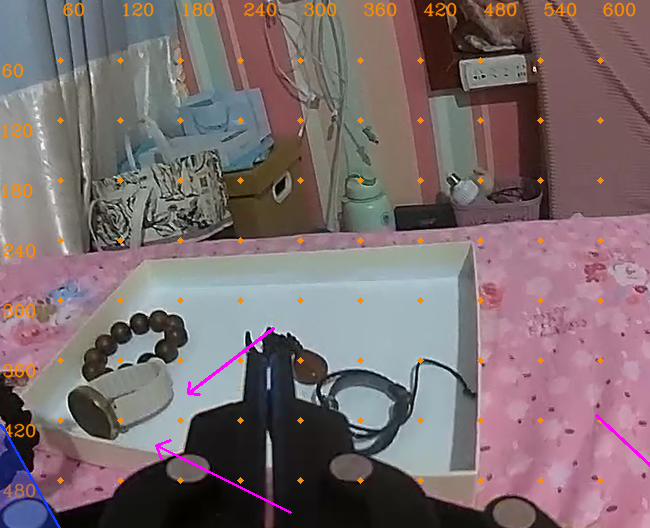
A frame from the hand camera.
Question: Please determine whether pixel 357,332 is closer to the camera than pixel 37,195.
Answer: yes

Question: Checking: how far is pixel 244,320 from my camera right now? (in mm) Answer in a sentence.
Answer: The image puts pixel 244,320 at a depth of 457 mm.

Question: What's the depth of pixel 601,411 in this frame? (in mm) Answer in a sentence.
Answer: Along the camera's viewing axis, pixel 601,411 is 284 mm out.

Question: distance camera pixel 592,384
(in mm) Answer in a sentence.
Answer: From the look of it, pixel 592,384 is 303 mm from the camera.

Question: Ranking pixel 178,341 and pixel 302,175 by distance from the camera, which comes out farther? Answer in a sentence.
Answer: In terms of distance to the camera, between pixel 178,341 and pixel 302,175 the larger belongs to pixel 302,175.

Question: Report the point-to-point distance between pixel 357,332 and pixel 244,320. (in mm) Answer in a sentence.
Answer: Pixel 357,332 and pixel 244,320 sit about 104 mm from each other.

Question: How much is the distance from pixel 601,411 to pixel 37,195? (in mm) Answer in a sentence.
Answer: The Euclidean distance from pixel 601,411 to pixel 37,195 measures 766 mm.

